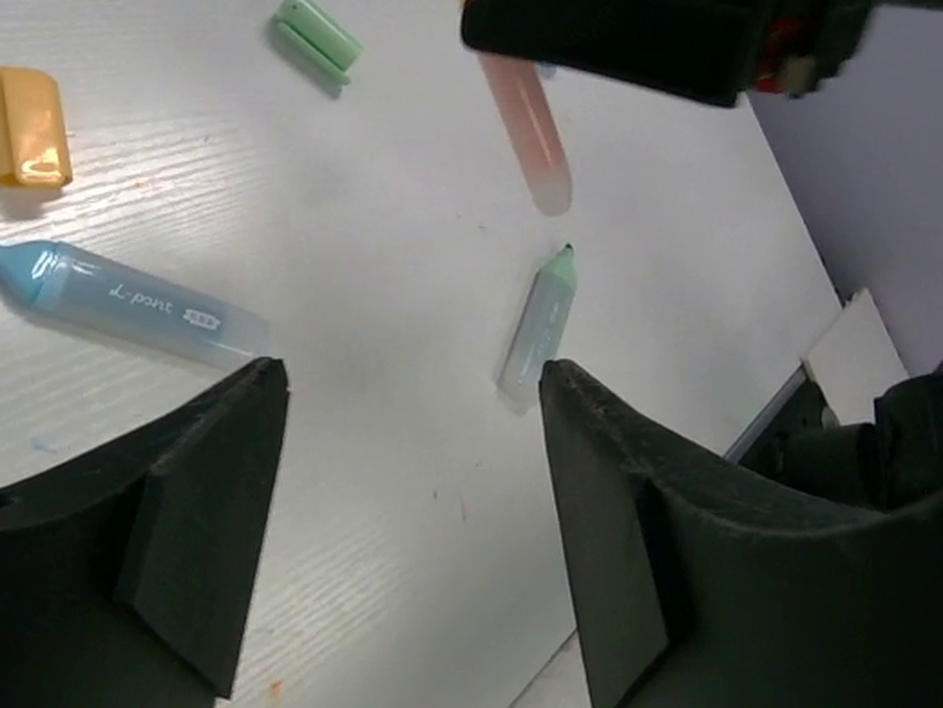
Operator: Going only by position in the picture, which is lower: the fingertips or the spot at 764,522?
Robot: In the picture, the spot at 764,522 appears lower than the fingertips.
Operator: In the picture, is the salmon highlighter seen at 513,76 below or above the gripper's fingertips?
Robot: In the picture, the salmon highlighter seen at 513,76 is above the gripper's fingertips.
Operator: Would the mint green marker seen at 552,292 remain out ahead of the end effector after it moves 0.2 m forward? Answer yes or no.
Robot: No
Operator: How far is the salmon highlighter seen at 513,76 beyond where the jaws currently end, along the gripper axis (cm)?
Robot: 10.9 cm forward.
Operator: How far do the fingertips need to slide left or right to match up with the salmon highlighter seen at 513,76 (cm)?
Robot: 2.9 cm to the right to line up with the salmon highlighter seen at 513,76.
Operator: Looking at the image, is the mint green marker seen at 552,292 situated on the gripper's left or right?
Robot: Right for the mint green marker seen at 552,292.
